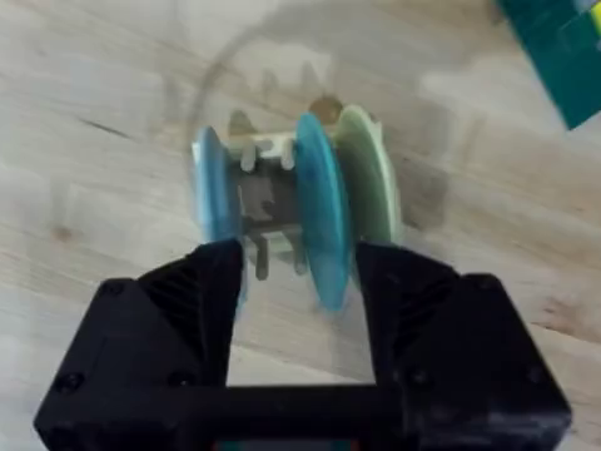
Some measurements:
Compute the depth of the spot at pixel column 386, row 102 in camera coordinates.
Depth: 12.3 inches.
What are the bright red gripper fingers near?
The gripper fingers are black, not red, and they are near a small rack holding round discs.
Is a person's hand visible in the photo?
No, there is no hand in view.
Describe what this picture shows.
A black two-fingered gripper is over a pale wooden surface, close to a small light-coloured rack holding blue and pale green discs, with part of a dark green object in the top right corner.
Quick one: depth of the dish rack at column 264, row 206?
12.8 inches.
